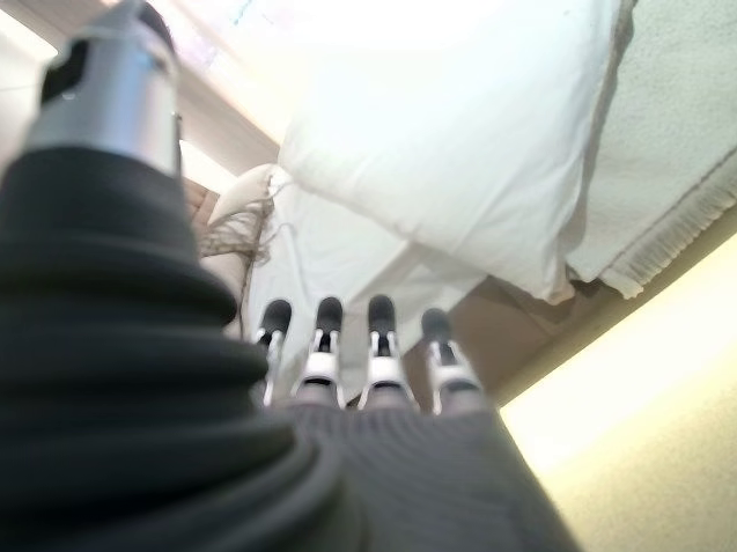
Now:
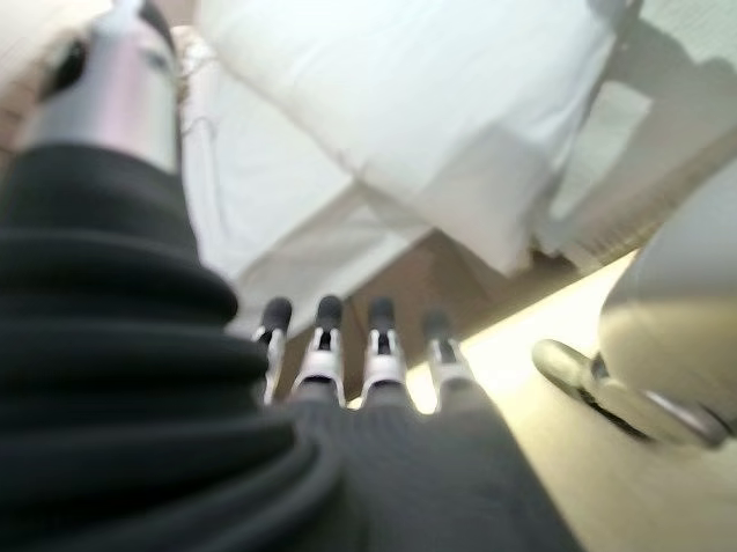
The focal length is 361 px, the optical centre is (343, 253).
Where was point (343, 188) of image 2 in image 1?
[400, 250]
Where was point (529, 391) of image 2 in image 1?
[619, 436]
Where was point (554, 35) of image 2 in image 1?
[543, 116]
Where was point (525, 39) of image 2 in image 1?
[522, 123]
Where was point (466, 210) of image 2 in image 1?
[503, 249]
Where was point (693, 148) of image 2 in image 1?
[692, 177]
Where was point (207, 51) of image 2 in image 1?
[287, 178]
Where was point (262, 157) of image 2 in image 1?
[334, 241]
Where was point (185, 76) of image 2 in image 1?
[269, 198]
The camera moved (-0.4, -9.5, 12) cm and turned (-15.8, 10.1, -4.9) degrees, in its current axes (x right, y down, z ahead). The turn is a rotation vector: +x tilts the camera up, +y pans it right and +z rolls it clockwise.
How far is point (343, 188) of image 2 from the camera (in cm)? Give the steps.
In image 1: (400, 250)
Lens distortion: small
With the camera's turn undone = (400, 250) rotated by (15.8, -10.1, 4.9) degrees = (341, 151)
Disparity in y = 151 - 188 = -37 px
Pixels from centre = 151 - 253 = -102 px
Depth = (focal length * move down - pixels from centre * move ahead) / disparity = (361 * (-9.5) - (-102) * 12) / (-37) = (-3429.5 - (-1224)) / (-37) = -2205.5 / (-37) = 59.6 cm
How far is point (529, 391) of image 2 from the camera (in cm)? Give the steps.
In image 1: (619, 436)
Lens distortion: too large to triangulate
Estimated depth: about 66.4 cm
